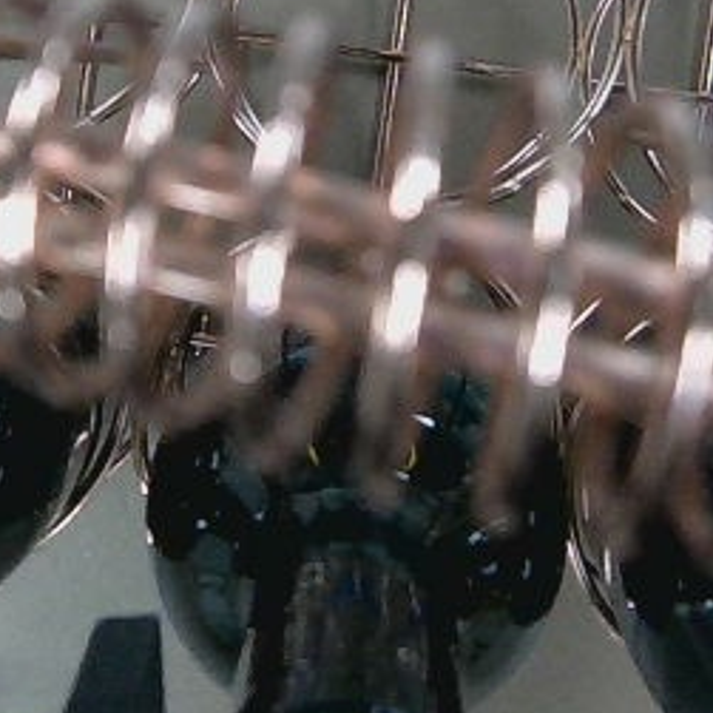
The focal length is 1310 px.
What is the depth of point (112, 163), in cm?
13.2
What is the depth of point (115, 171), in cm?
13.1
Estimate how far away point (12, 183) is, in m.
0.134
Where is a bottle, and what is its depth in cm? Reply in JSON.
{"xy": [359, 617], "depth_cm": 15.0}
